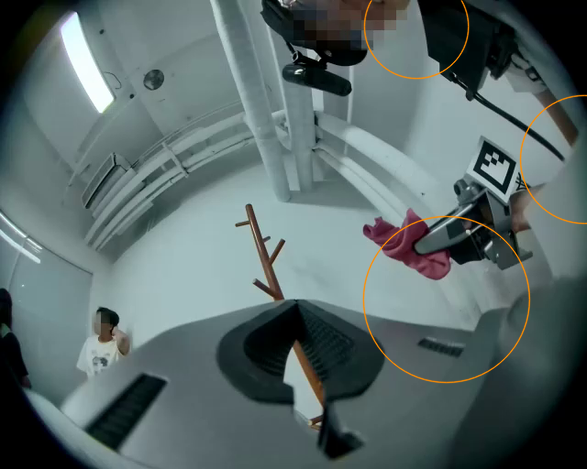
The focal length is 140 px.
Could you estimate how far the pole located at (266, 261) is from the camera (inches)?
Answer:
The depth is 18.1 inches.
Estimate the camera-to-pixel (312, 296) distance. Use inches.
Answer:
It's roughly 27.6 inches from the lens.
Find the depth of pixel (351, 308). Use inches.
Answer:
25.3 inches.
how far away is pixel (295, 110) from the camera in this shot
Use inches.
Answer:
The camera is 21.9 inches from pixel (295, 110).
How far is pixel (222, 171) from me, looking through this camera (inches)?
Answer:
Estimated at 52.5 inches.
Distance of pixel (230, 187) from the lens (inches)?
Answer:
That's 46.8 inches.
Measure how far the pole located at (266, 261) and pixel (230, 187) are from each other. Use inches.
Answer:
Straight line: 40.6 inches.
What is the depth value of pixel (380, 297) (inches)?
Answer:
The camera is 25.3 inches from pixel (380, 297).
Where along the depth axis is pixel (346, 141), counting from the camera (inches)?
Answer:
It's 22.4 inches away.
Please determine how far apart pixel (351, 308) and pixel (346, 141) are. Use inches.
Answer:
approx 33.1 inches
